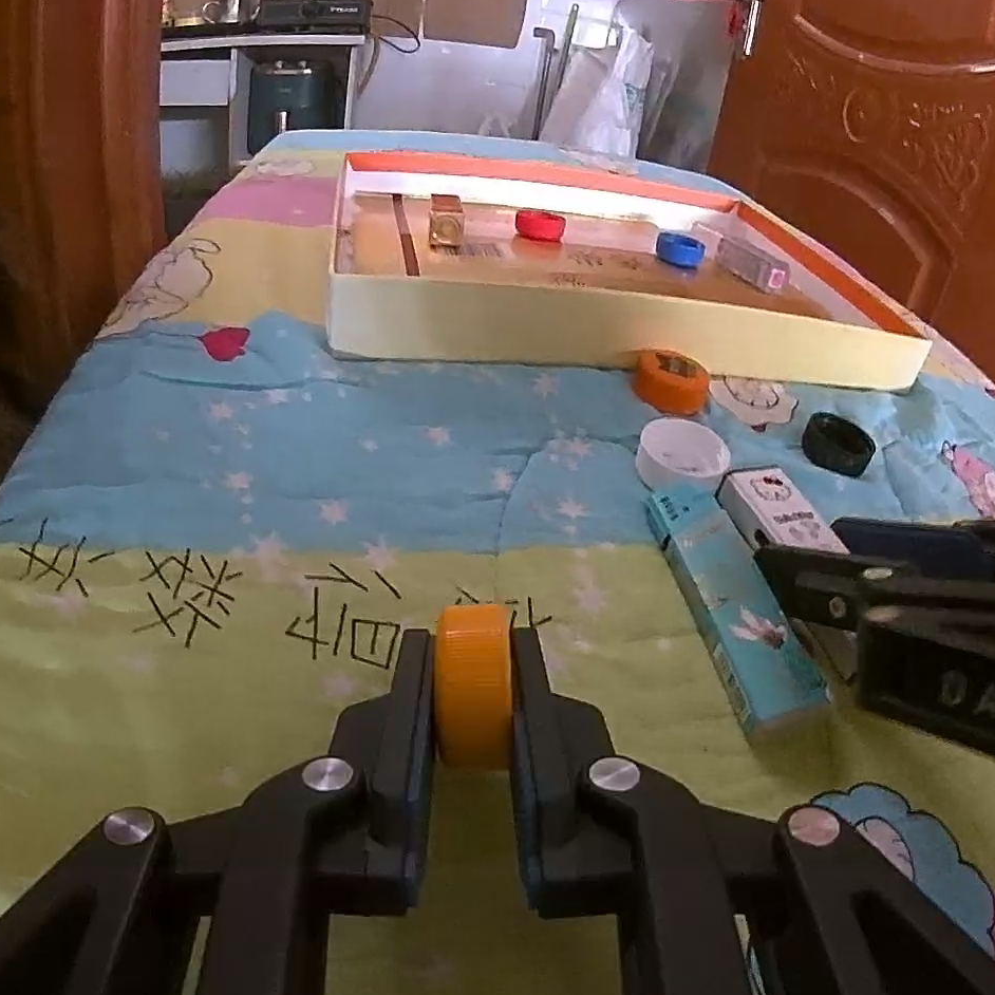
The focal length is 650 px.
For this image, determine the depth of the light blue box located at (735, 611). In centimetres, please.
Depth: 15.2 cm.
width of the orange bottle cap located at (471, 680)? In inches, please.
Roughly 0.5 in.
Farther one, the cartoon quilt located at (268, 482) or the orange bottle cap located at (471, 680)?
The cartoon quilt is the more distant one.
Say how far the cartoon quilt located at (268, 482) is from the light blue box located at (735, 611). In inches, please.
It's about 5.1 in.
